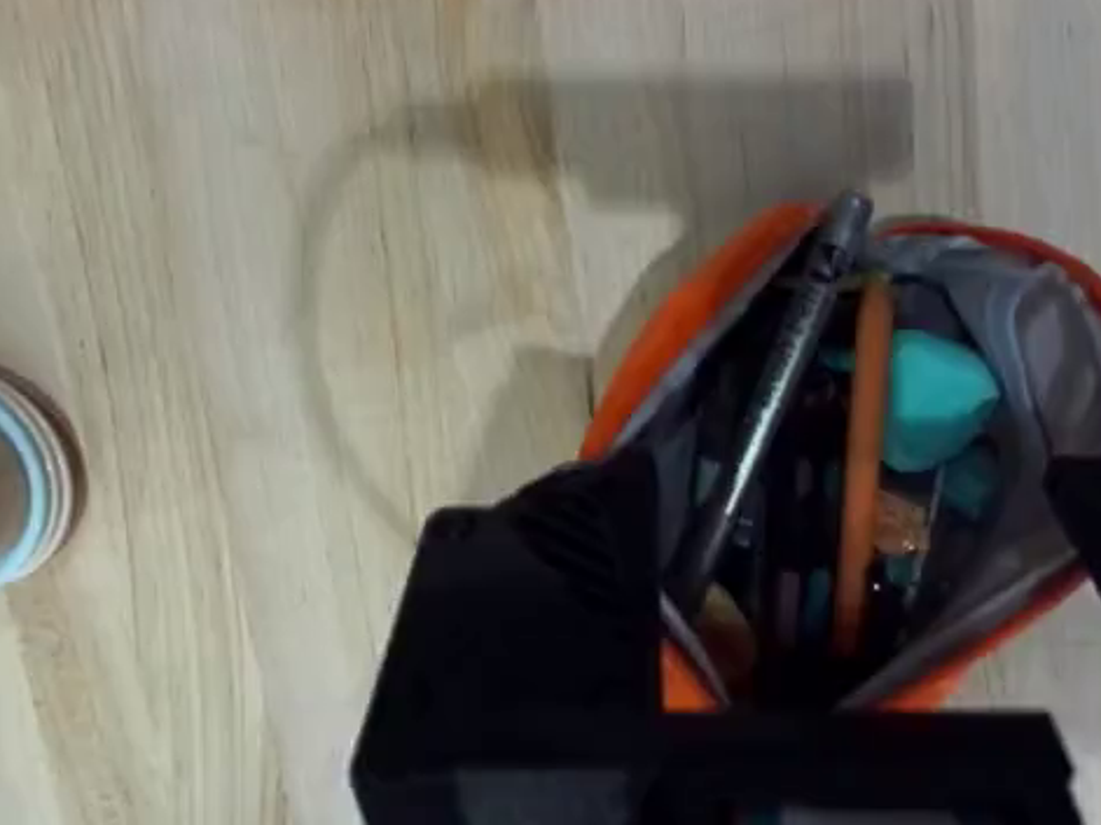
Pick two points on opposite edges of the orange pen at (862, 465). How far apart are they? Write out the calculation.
True size ~ 11.4 cm
Edges: (848, 656), (877, 278)
Apparent size = sqrt((877 - 848)**2 + (656 - 278)**2) = 379 px
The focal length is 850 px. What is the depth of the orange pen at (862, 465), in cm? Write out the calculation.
Depth = focal length * true size / apparent size = 850 * 11.4 / 379 = 25.6 cm
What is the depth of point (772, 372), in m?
0.249
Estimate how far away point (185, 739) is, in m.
0.326
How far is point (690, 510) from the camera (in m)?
0.267
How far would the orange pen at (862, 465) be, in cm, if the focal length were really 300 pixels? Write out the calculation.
Depth = focal length * true size / apparent size = 300 * 11.4 / 379 = 9.0 cm
